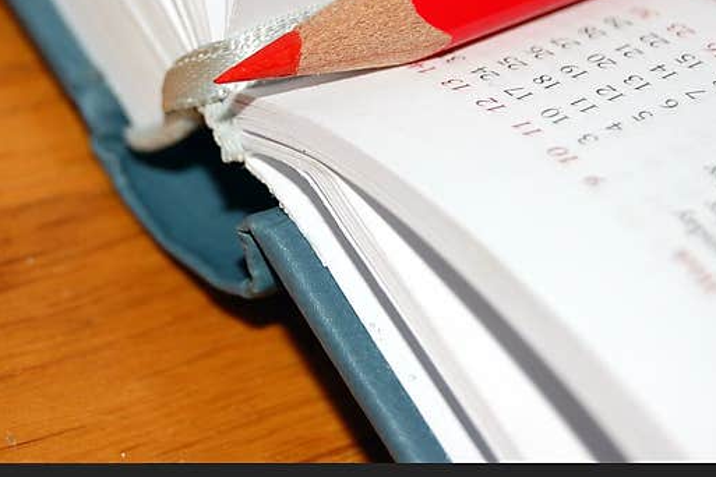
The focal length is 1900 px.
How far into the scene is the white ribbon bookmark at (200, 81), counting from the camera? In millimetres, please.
Depth: 134 millimetres.

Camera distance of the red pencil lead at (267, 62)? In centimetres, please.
Looks like 12.8 centimetres.

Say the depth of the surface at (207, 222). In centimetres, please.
Around 14.8 centimetres.

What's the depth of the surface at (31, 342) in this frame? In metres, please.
Its depth is about 0.138 metres.

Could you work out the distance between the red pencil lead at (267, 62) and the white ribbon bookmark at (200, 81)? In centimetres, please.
Roughly 0.8 centimetres in a straight line.

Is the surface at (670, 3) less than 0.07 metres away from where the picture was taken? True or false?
False

